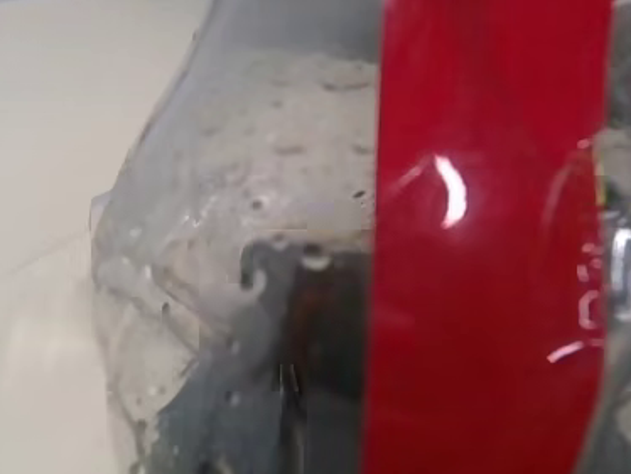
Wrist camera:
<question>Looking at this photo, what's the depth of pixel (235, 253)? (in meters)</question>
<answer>0.17 m</answer>
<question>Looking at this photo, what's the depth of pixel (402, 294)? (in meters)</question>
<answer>0.08 m</answer>
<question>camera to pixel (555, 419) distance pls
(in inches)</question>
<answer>3 in</answer>
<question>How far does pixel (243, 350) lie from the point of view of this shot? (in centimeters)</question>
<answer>10 cm</answer>
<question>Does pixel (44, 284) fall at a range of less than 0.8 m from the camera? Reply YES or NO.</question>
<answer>YES</answer>
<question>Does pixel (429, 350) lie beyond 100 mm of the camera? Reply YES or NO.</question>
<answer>NO</answer>
